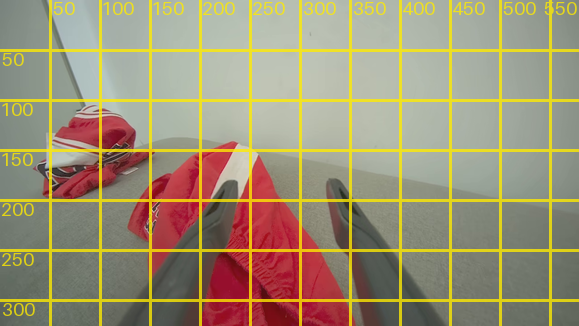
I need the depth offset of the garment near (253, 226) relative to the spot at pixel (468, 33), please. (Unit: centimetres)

-16.3

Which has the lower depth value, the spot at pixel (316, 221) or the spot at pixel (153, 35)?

spot at pixel (316, 221)

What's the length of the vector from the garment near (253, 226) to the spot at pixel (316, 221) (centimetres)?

9.4

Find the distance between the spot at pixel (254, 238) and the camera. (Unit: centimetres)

20.6

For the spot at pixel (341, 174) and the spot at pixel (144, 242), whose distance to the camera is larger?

spot at pixel (341, 174)

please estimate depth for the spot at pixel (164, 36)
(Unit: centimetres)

70.1

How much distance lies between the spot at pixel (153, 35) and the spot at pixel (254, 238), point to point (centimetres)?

86.0

